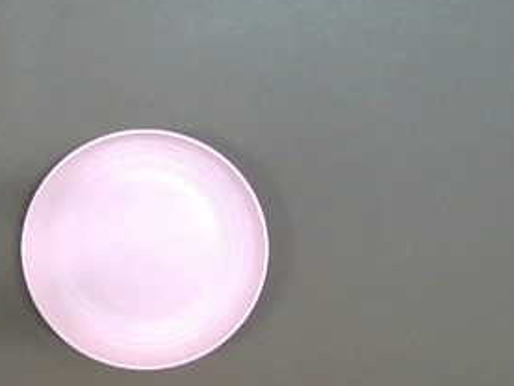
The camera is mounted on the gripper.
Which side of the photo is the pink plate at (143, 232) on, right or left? Left
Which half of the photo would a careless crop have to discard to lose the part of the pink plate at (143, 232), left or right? Left
